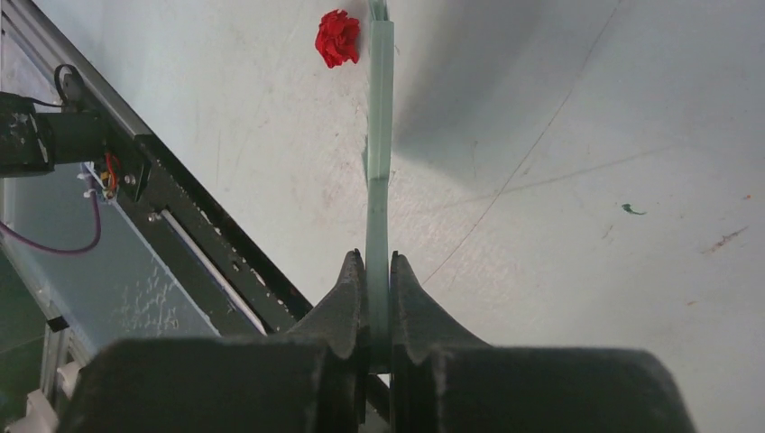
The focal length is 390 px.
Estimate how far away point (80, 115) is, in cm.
48.5
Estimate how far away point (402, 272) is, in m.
0.117
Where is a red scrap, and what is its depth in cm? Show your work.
Pixel: (338, 27)
Endpoints: (317, 38), (356, 39)
Span in pixels = √((356 - 317)² + (39 - 38)²) = 39 px
True span ≈ 2.9 cm
Depth = focal length · true span / span in pixels = 390 · 2.9 / 39 = 29.0 cm
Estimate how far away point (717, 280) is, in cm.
21.4
